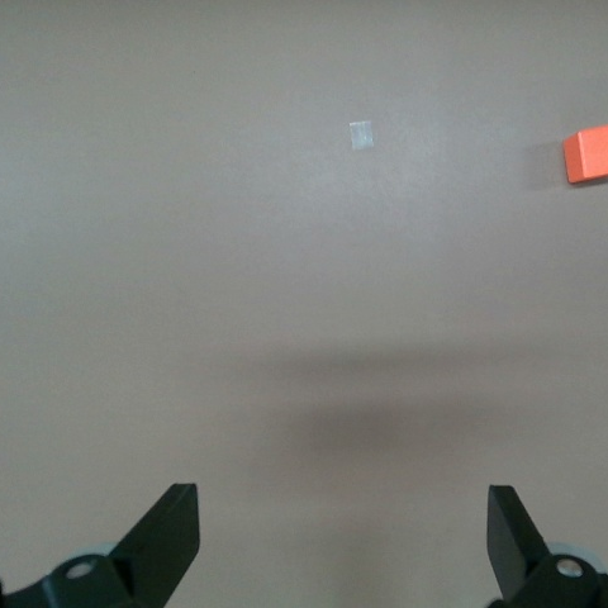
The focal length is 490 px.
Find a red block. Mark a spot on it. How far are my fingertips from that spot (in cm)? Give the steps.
Where the fingertips would meet: pixel (345, 495), depth: about 16.4 cm
Red block: pixel (595, 152), depth: about 51.1 cm
Forward = object depth - fingertip depth = 51.1 - 16.4 = 34.7 cm
Right of the fingertips: about 24.0 cm
Down from the fingertips: about -22.7 cm
Total distance = sqrt(forward^2 + right^2 + down^2) = sqrt(34.7^2 + 24.0^2 + (-22.7)^2) = 47.9 cm
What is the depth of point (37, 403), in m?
0.62
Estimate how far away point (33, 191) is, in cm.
57.9
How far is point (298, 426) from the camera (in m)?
0.61
